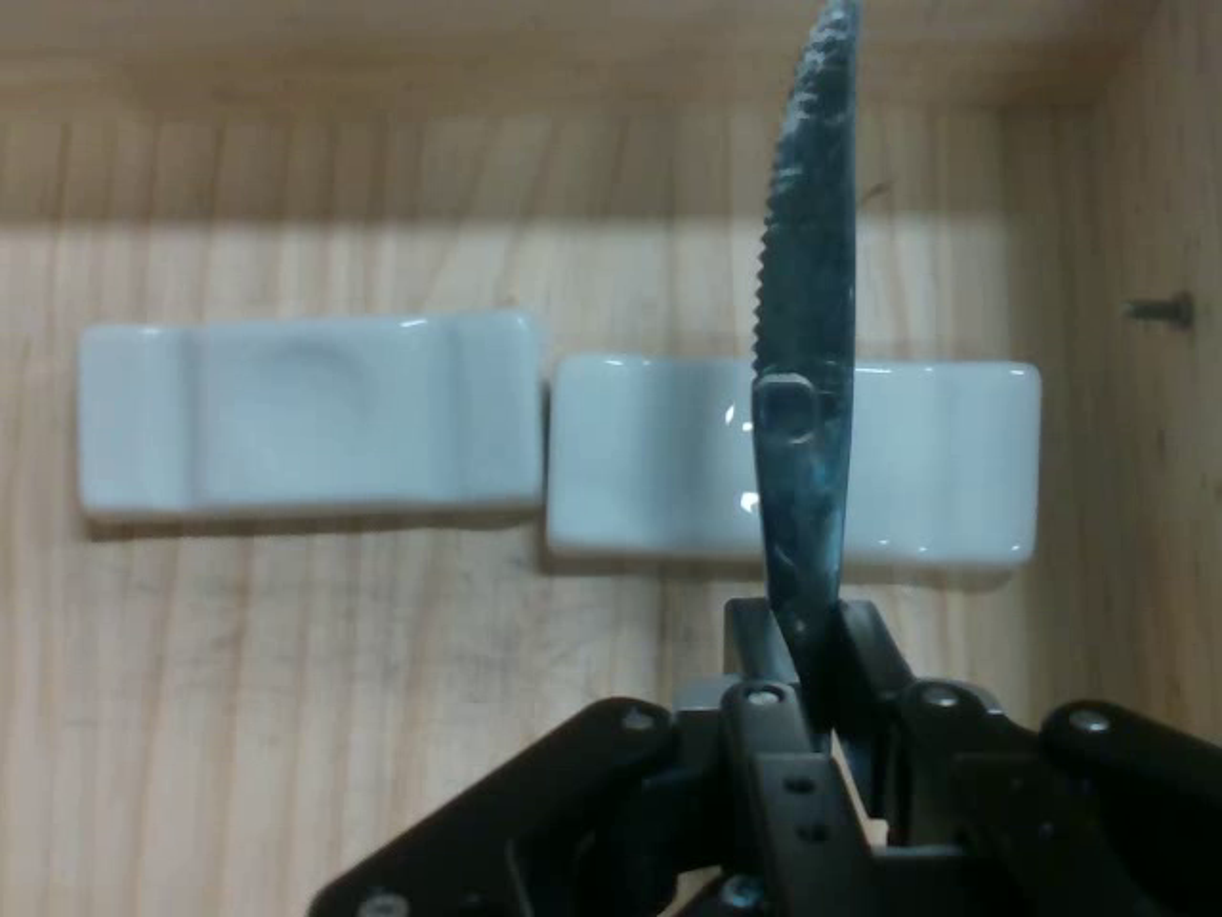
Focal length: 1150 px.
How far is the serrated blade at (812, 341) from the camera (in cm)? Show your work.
Real size: about 1.4 cm
Opposite edges: (757, 340), (853, 343)
Apparent size = sqrt((853 - 757)^2 + (343 - 340)^2) = 96 px
Depth = focal length * real size / apparent size = 1150 * 1.4 / 96 = 16.8 cm
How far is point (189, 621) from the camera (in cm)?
27.6
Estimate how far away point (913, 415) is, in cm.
25.5
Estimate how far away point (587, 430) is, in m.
0.259
